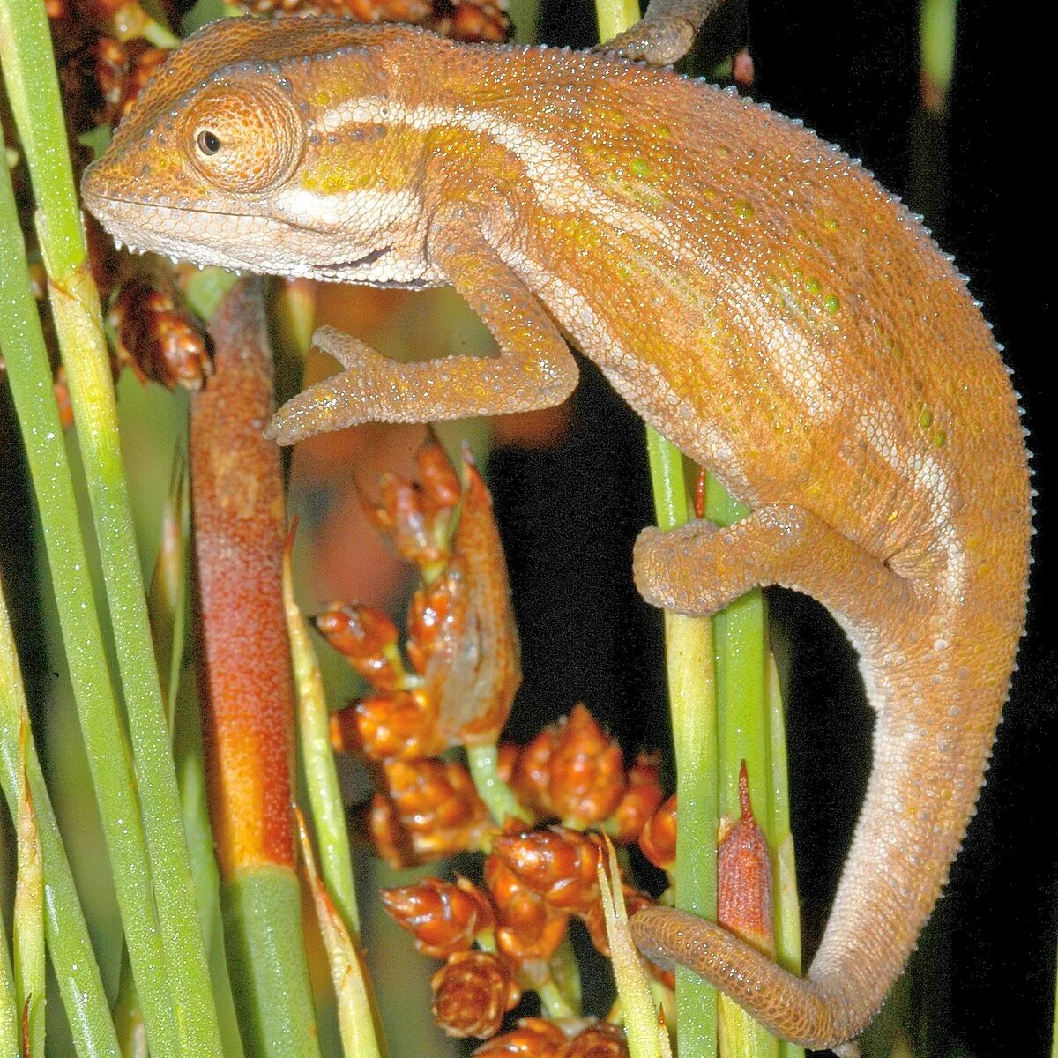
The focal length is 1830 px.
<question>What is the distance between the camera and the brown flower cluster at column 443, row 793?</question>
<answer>~10.1 centimetres</answer>
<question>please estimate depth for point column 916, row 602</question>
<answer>~10.1 centimetres</answer>
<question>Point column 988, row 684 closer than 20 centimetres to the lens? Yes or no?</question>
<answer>yes</answer>
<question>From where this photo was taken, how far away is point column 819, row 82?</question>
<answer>~13.4 centimetres</answer>
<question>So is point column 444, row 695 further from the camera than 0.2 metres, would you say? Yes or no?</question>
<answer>no</answer>
